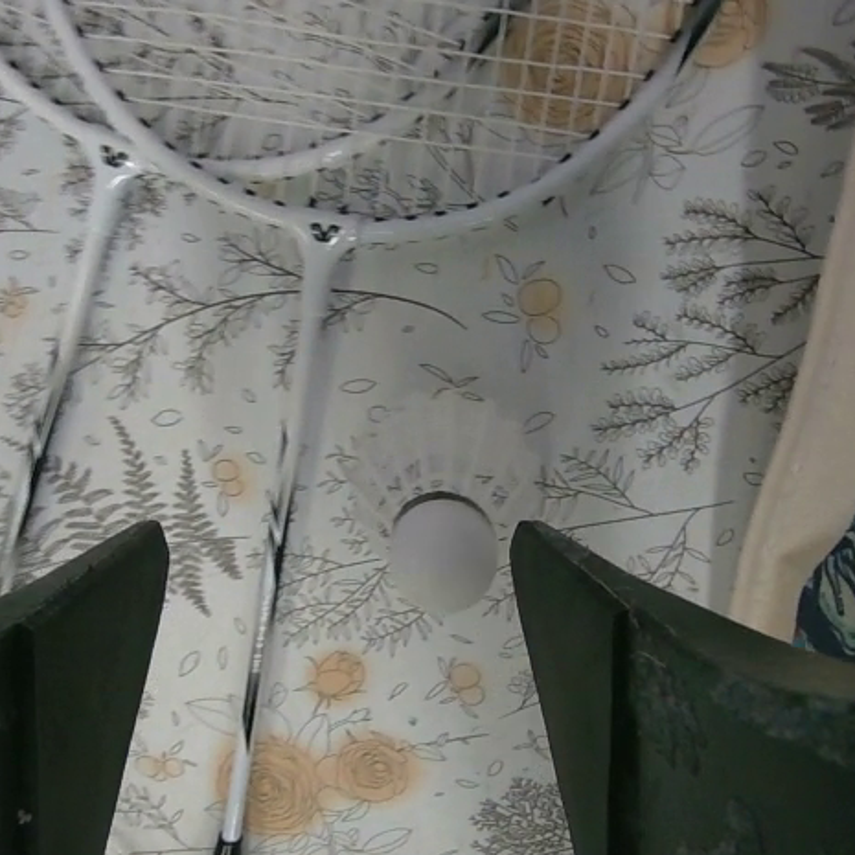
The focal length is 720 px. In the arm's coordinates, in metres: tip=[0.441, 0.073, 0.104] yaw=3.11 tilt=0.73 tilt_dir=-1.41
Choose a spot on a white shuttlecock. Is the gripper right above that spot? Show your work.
White shuttlecock: pixel (418, 455)
Going straight down, the gripper lands at: (382, 464)
Gap right in the image ≈ 0.011 m
Gap up in the image ≈ 0.003 m
Image right, in the arm's axes = (cos(yaw), sin(yaw)) = (cos(3.11), sin(3.11)) = (-1.000, 0.032)
Image up, in the arm's axes = (-sin(yaw), cos(yaw)) = (-0.032, -1.000)
Move = gap right × image right + gap up × image up = 0.011 × (-1.000, 0.032) + 0.003 × (-0.032, -1.000) = (-0.011, -0.003) m
Goal = tip + move = (0.441, 0.073) + (-0.011, -0.003) = (0.430, 0.070) m
Distance to move = √((-0.011)² + (-0.003)²) = 0.011 m
Lined up (within 0.02 m)? 0.011 < 0.02, so yes
